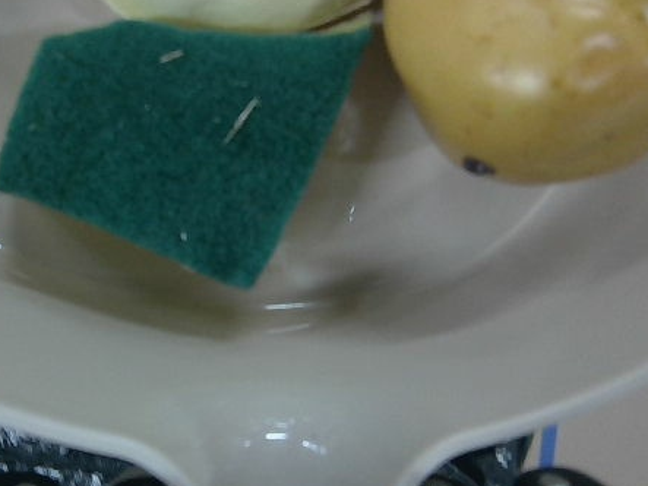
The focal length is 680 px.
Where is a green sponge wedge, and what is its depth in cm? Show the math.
Position in the image: (177, 139)
Edges: (39, 51), (315, 164)
Size in pixels = sqrt((315 - 39)^2 + (164 - 51)^2) = 298 px
Actual size: about 6.5 cm
Distance = focal length * actual size / size in pixels = 680 * 6.5 / 298 = 14.8 cm
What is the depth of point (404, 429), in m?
0.130
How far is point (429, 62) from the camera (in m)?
0.131
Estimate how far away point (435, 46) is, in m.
0.129
